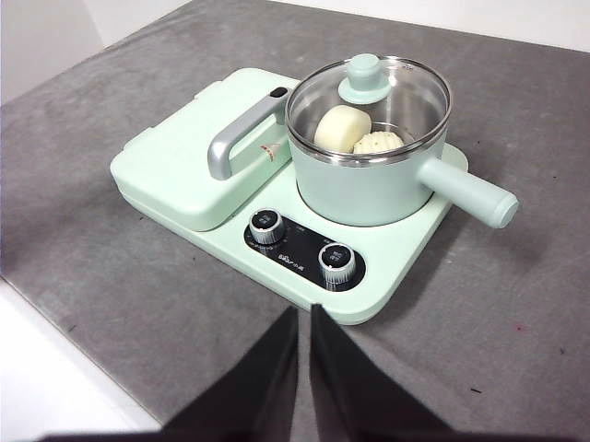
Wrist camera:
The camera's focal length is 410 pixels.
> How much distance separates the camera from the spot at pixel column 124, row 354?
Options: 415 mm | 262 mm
415 mm
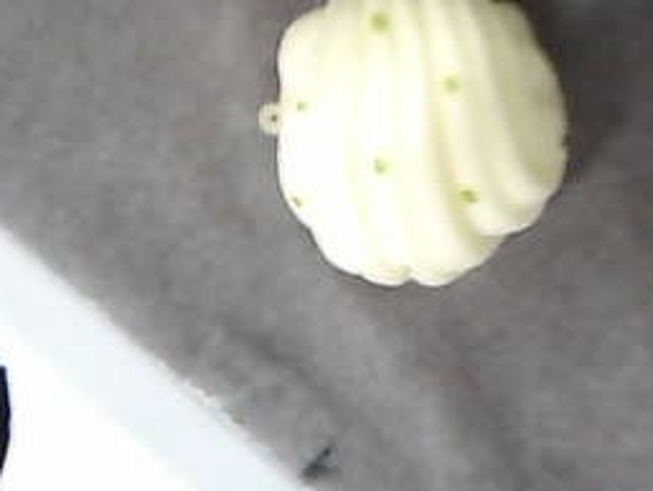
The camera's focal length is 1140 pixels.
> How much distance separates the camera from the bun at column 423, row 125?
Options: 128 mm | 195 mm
195 mm
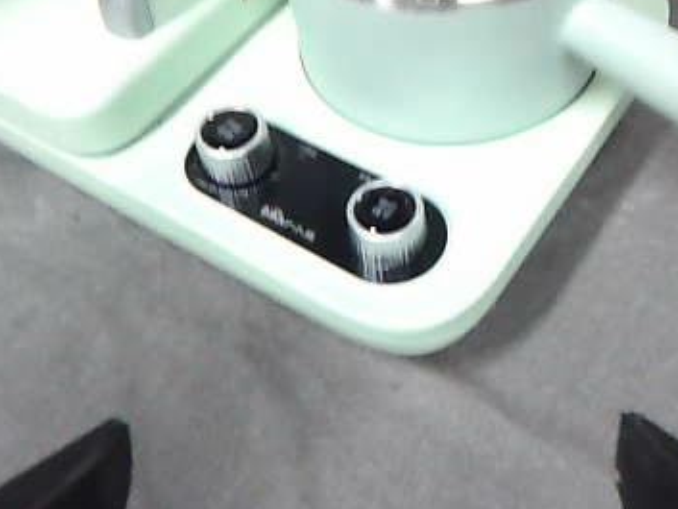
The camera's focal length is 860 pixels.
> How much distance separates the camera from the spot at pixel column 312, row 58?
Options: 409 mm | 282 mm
409 mm
